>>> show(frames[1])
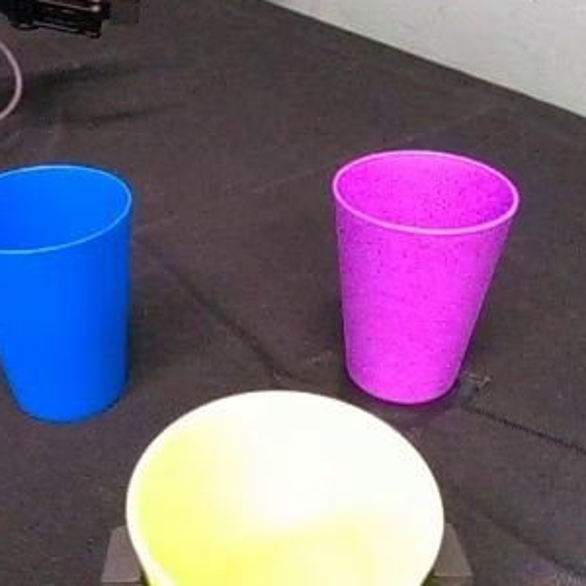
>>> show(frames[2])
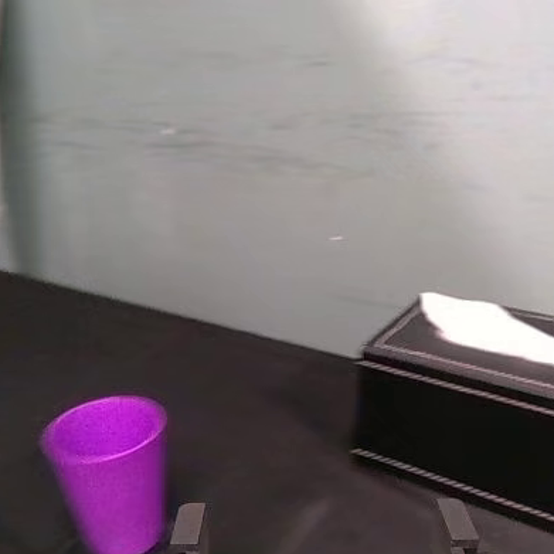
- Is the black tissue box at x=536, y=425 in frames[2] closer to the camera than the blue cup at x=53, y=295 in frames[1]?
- nope
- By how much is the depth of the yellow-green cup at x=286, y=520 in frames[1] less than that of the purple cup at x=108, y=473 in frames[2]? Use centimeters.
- 10.6cm
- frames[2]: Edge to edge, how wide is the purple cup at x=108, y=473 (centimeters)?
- 6.0cm
